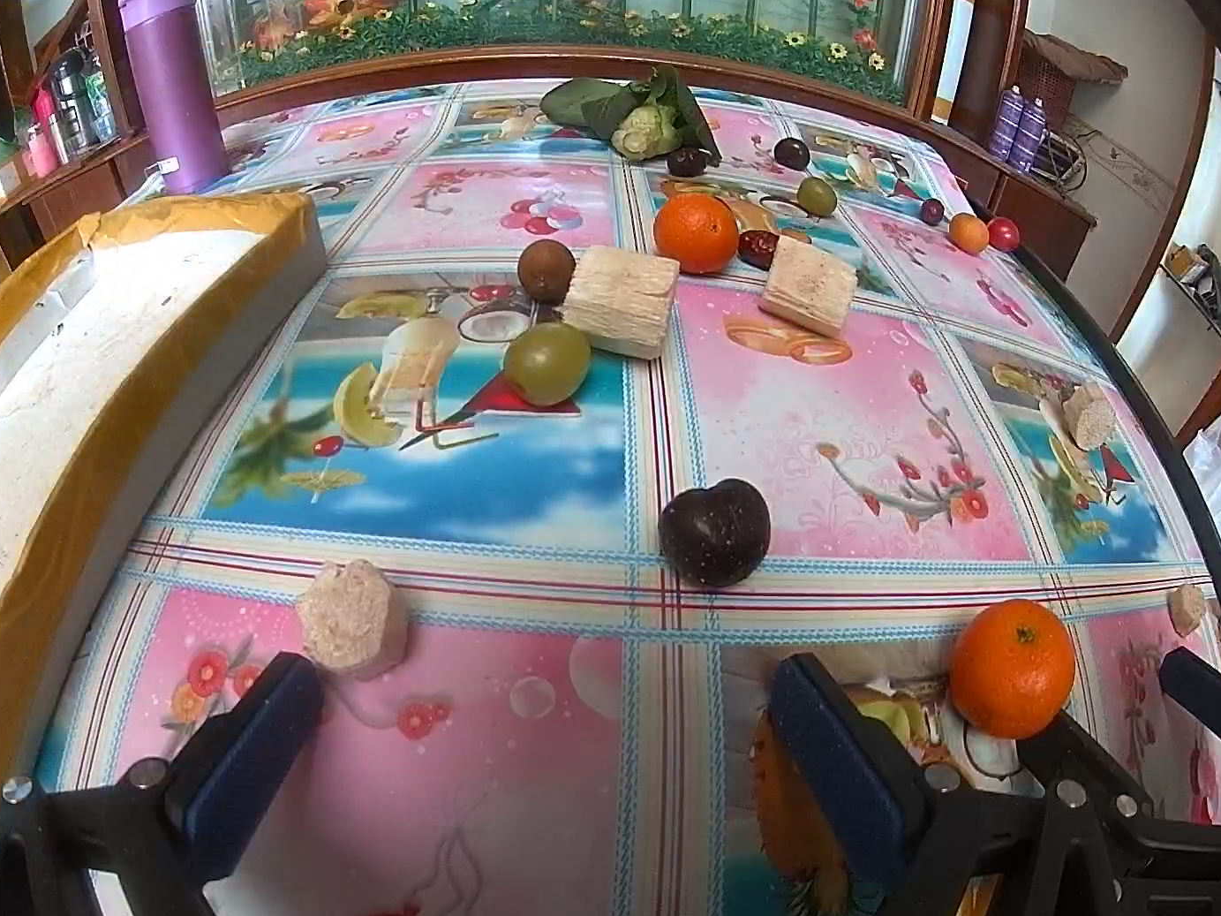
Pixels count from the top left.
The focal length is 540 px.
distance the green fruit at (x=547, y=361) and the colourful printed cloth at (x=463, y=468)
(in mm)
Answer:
38 millimetres
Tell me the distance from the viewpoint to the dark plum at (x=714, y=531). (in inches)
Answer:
4.5 inches
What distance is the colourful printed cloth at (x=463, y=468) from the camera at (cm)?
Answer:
14.9 centimetres
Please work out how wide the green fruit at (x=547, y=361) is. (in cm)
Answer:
2.6 centimetres
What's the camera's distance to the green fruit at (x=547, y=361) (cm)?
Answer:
14.9 centimetres
